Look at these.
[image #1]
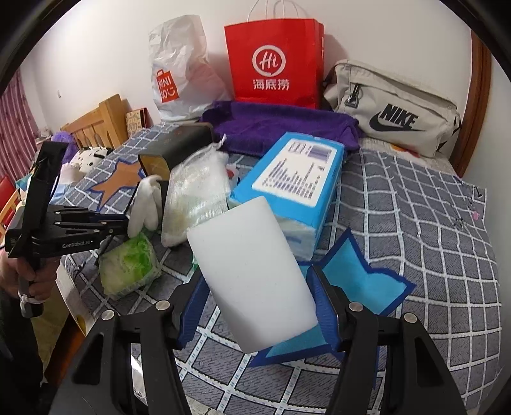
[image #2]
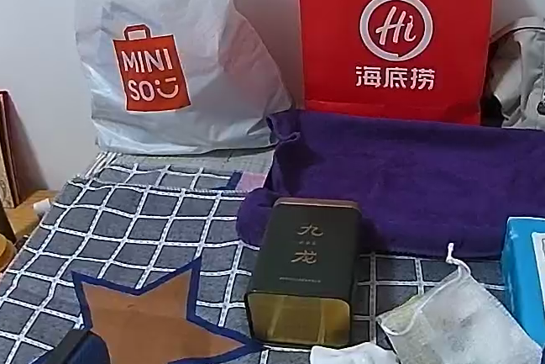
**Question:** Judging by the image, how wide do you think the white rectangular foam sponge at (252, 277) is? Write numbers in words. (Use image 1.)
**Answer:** Five centimetres.

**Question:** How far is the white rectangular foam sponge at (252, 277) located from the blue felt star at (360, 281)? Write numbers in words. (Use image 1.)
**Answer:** Thirteen centimetres.

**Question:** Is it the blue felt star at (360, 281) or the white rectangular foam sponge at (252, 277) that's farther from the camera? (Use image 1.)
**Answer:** The blue felt star.

